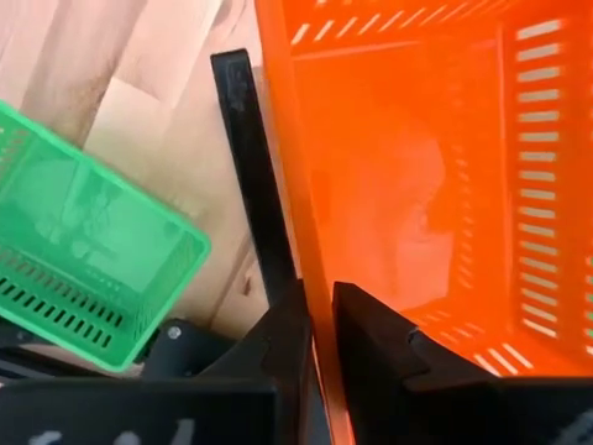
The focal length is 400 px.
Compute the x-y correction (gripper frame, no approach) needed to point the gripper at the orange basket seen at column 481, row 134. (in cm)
right: 9.0 / up: 2.7
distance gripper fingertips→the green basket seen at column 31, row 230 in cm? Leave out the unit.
26.4
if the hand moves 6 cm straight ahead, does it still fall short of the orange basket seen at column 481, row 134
Yes.
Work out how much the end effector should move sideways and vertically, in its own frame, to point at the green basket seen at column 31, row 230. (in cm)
left: 19.5 / down: 4.9
